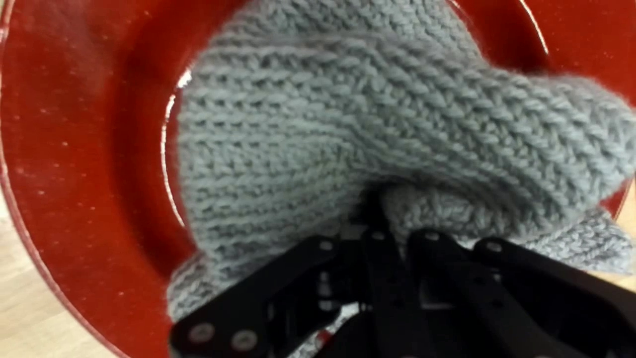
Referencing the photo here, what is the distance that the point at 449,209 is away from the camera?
0.445 ft

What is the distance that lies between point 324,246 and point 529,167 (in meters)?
0.075

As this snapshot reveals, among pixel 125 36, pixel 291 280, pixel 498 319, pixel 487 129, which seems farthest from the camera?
pixel 125 36

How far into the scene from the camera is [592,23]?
0.155m

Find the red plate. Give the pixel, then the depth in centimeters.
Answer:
[74, 164], 14.4 centimeters

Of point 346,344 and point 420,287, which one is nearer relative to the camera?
point 346,344

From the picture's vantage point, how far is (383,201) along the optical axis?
0.145 metres

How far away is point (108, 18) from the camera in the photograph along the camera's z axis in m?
0.139

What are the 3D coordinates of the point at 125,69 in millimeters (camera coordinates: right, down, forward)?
(-78, -44, 147)

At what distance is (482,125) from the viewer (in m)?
0.123

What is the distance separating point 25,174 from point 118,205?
34 millimetres

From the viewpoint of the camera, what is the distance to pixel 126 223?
158 mm

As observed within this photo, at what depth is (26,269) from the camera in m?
0.170

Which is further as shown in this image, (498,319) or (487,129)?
(487,129)

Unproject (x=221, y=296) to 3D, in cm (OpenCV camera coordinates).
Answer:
(-2.5, 3.0, 9.5)

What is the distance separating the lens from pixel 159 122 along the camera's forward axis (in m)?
0.157

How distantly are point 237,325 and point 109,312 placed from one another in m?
0.101

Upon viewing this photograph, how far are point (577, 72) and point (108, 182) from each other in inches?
8.36
